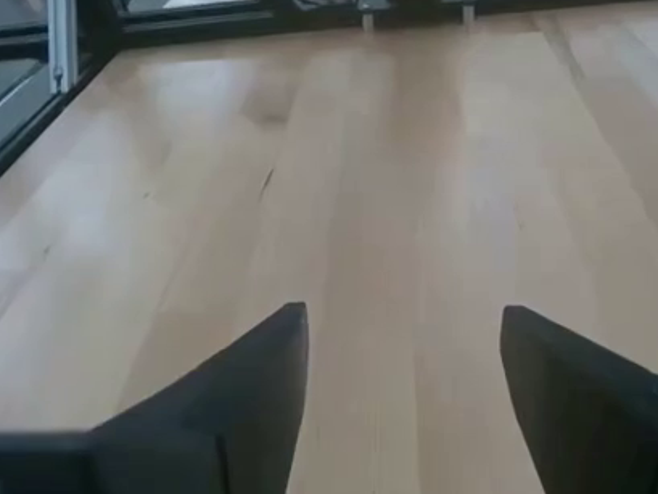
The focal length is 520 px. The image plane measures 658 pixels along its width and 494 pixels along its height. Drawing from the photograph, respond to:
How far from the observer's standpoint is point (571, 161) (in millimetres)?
346

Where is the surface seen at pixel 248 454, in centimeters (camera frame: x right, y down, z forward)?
(-1.0, 2.5, 6.3)

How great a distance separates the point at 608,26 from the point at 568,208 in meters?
0.305

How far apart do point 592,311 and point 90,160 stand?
397 millimetres

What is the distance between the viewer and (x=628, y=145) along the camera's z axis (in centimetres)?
35.1

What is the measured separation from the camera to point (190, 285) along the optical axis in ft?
1.022

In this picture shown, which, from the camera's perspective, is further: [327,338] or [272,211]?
[272,211]

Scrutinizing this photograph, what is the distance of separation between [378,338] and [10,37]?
65.8cm

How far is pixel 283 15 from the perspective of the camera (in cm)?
59.9

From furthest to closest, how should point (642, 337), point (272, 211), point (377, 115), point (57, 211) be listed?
point (377, 115)
point (57, 211)
point (272, 211)
point (642, 337)

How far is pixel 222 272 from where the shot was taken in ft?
1.035

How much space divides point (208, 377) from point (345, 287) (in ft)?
0.728

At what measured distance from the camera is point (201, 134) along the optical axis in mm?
453

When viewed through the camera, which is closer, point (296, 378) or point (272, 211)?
point (296, 378)

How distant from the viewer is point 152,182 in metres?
0.405

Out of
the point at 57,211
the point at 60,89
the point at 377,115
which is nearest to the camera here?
the point at 57,211

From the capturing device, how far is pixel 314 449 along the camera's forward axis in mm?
222

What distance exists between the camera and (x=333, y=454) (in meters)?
0.220

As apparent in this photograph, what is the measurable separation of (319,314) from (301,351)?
191 millimetres

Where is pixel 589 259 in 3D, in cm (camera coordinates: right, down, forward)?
(14.4, 0.7, 27.8)

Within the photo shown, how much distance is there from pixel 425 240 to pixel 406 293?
4.4cm

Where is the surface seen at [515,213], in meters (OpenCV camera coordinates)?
(0.116, -0.021, 0.316)

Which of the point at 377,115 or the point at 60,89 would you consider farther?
the point at 60,89
